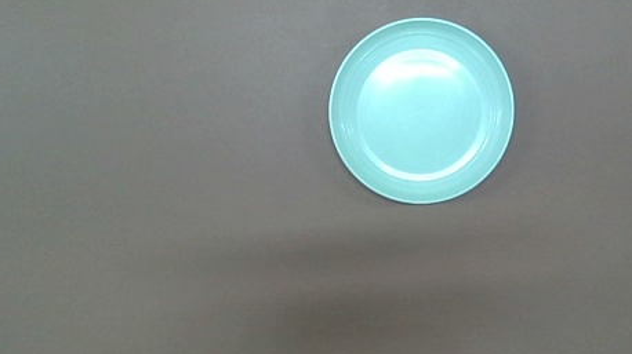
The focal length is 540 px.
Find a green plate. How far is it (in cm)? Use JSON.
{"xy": [422, 92], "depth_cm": 58.8}
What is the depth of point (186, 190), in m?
0.598
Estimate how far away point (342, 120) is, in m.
0.575
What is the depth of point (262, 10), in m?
0.578
